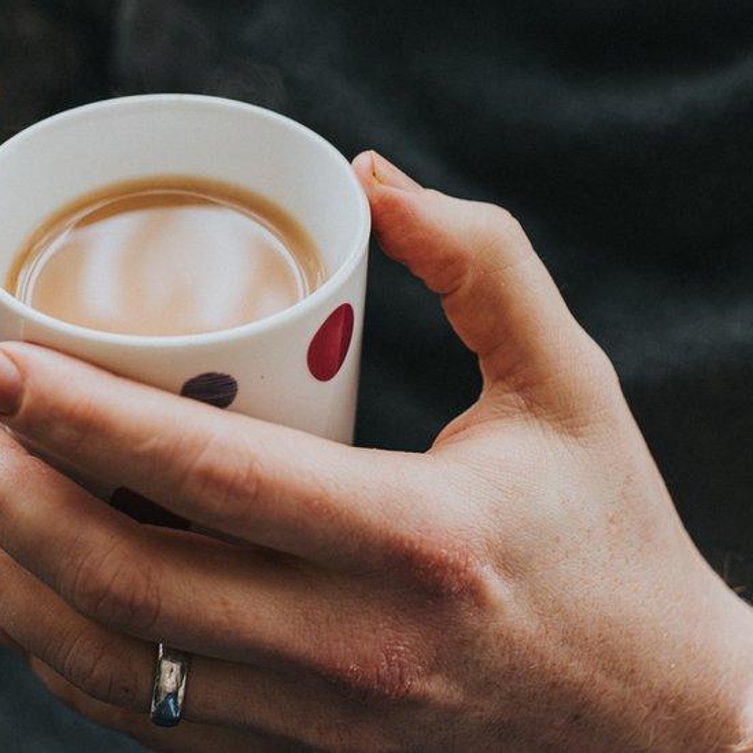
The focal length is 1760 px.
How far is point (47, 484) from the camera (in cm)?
35.3
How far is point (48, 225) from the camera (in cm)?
40.0
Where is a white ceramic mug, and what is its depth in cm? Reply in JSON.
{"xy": [163, 144], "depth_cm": 39.6}
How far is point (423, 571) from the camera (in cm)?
35.1
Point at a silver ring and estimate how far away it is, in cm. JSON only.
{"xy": [169, 686], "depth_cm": 37.1}
